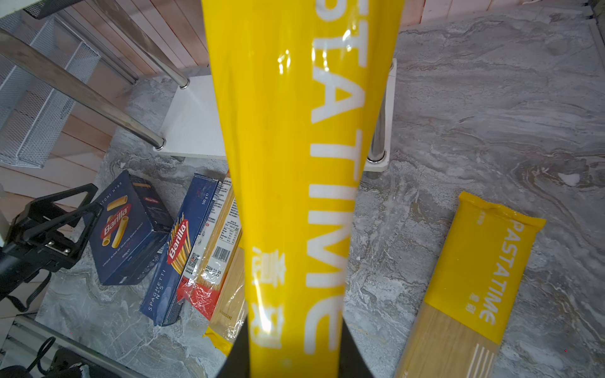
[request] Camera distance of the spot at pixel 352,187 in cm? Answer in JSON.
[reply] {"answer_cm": 6}
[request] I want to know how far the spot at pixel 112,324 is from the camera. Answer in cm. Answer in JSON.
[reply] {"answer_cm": 45}
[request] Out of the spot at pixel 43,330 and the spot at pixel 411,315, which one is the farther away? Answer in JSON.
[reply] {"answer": "spot at pixel 43,330"}
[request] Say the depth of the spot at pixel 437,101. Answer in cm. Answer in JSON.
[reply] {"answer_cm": 38}
